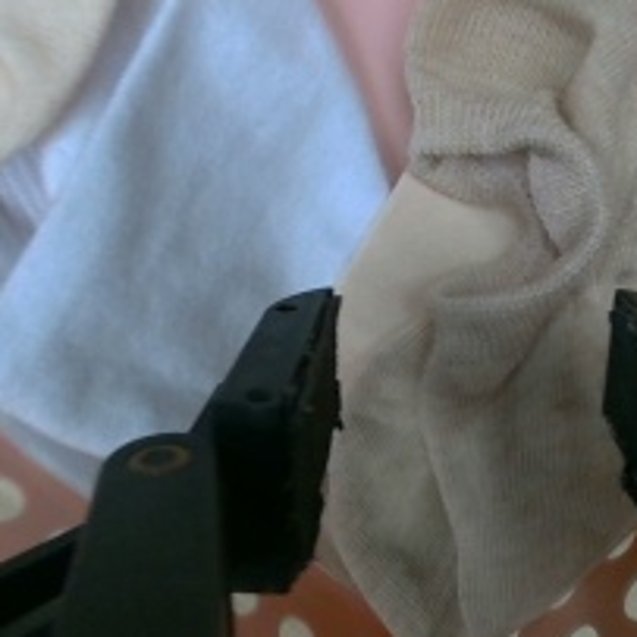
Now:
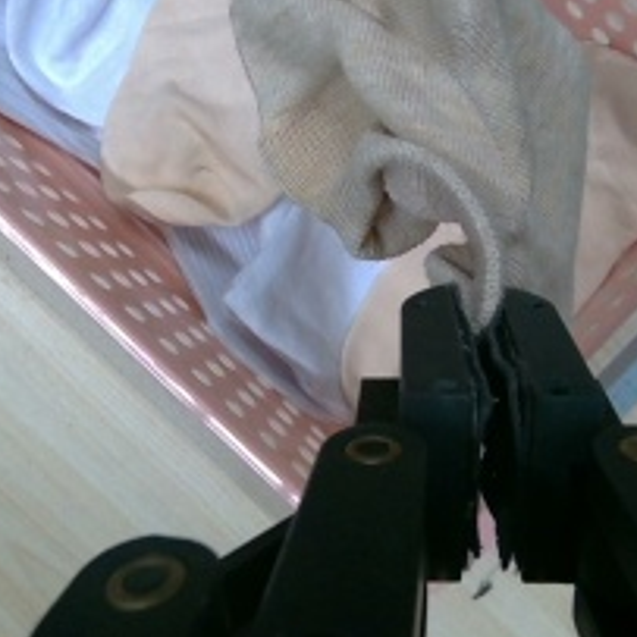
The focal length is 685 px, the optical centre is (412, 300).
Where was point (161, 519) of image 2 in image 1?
out of view
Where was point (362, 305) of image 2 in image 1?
hidden
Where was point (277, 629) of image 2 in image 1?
on the gripper
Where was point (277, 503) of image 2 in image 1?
out of view
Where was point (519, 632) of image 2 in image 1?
out of view
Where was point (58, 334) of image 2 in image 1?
out of view
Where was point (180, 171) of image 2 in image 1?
out of view
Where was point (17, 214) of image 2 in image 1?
out of view
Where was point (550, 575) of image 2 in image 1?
on the gripper
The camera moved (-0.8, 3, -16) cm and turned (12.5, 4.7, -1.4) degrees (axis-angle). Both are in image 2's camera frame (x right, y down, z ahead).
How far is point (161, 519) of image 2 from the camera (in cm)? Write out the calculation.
Same point in image 1: out of view, so can't triangulate
Estimated depth: about 29.5 cm
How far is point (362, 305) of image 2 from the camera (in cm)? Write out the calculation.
Same point in image 1: hidden, so can't triangulate
Estimated depth: about 28.6 cm
